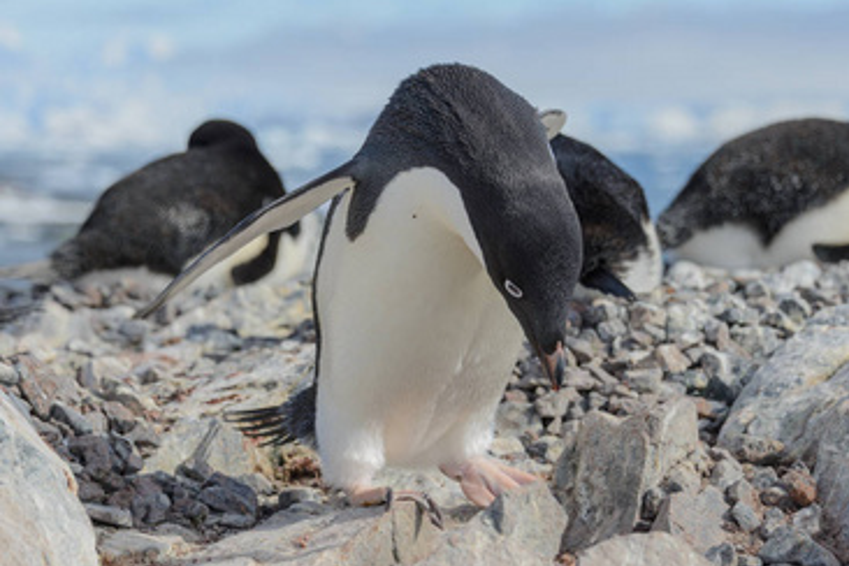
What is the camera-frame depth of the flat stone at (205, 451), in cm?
419.9
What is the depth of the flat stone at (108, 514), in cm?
357.4
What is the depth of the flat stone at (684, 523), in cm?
333.9
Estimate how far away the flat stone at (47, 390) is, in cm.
450.0
